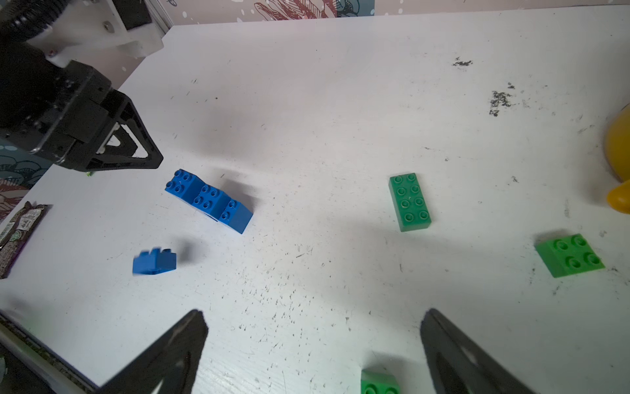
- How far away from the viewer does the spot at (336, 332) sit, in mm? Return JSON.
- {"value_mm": 240}
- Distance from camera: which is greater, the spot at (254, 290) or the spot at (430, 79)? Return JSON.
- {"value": "spot at (430, 79)"}
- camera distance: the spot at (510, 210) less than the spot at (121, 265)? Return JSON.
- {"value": true}
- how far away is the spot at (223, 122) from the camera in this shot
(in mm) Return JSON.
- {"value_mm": 427}
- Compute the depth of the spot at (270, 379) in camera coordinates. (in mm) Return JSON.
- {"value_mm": 234}
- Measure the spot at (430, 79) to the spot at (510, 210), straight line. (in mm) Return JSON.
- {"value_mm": 228}
